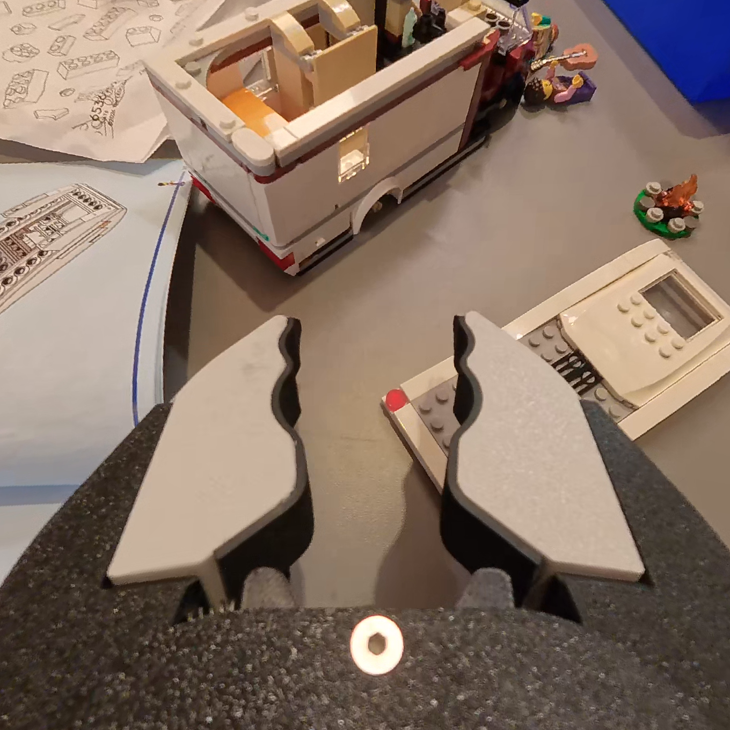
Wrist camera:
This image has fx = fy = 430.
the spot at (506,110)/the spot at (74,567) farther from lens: the spot at (506,110)
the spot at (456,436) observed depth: 8.3 cm
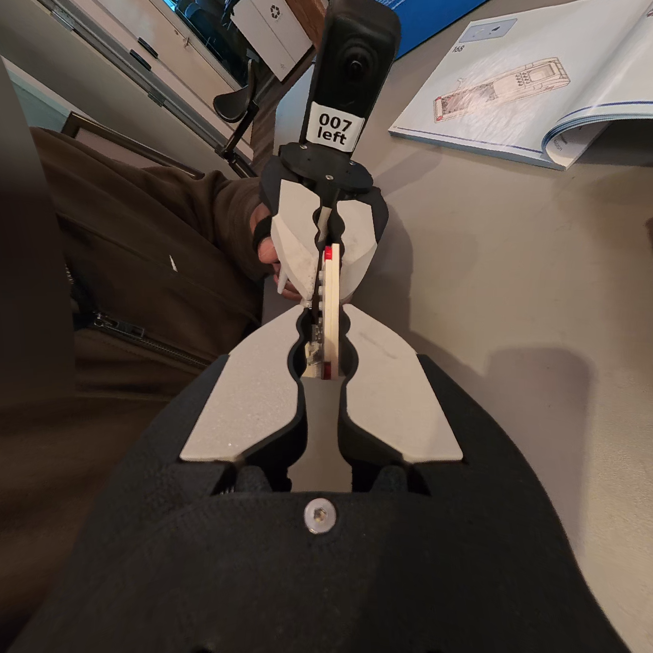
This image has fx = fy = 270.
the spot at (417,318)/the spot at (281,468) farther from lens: the spot at (417,318)
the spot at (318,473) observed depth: 23.6 cm
